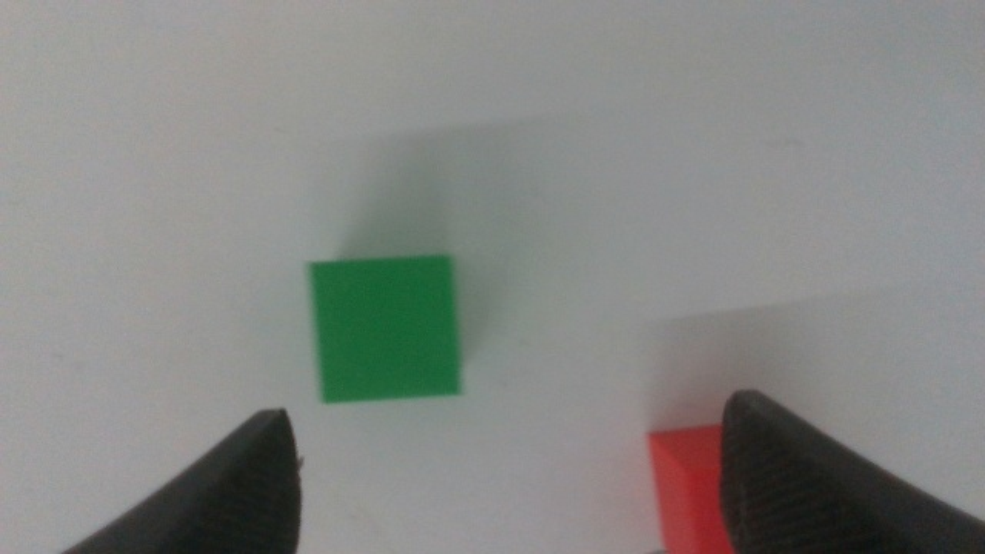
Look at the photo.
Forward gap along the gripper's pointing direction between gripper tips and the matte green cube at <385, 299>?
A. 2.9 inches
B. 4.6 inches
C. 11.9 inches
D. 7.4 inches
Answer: B.
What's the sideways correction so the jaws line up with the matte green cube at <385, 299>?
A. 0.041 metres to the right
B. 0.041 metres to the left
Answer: B.
